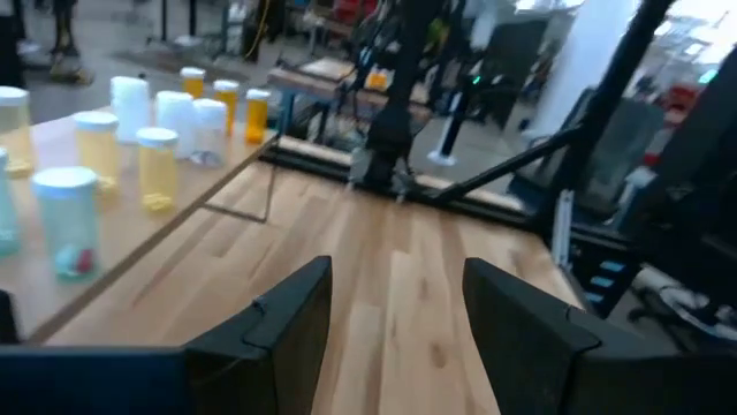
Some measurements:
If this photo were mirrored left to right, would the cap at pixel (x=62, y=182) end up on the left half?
no

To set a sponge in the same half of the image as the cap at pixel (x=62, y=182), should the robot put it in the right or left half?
left

